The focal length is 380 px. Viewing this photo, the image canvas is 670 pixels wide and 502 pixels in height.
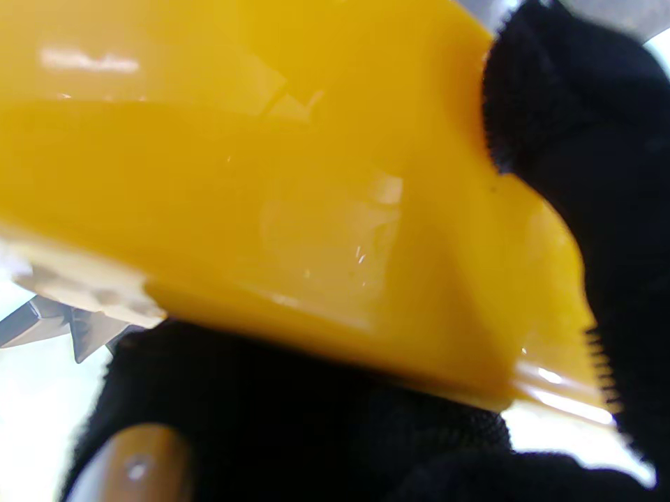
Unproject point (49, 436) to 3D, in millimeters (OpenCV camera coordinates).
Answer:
(-452, 294, 610)

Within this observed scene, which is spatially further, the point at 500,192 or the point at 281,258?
the point at 500,192

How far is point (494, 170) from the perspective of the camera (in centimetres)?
8.6

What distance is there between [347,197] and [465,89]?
0.134 feet

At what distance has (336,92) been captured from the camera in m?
0.071

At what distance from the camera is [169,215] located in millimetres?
58

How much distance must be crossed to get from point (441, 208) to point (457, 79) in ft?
0.099

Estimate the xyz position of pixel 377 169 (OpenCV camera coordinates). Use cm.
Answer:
(0.8, -1.6, 7.4)

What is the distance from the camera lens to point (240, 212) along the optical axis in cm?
6.2

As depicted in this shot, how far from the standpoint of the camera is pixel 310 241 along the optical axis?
67mm

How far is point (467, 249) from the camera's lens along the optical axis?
0.080 metres

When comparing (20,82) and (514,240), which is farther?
(514,240)

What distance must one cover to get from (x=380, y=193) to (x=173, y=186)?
3.7cm

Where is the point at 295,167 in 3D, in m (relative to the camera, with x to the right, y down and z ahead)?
(-0.007, -0.015, 0.067)

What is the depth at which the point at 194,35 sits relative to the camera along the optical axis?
62 millimetres

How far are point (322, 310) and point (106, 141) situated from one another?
0.042 m

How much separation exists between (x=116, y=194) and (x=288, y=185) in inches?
1.02

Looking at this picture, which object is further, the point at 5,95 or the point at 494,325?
the point at 494,325

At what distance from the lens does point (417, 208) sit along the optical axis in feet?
0.250

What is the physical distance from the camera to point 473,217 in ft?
0.269
